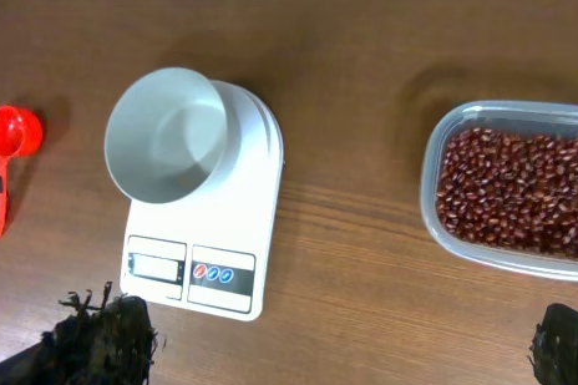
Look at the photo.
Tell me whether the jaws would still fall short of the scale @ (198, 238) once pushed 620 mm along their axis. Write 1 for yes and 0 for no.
0
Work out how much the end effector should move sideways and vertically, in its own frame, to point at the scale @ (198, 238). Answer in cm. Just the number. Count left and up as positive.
[14.6, -14.6]
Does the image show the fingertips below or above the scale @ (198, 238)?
below
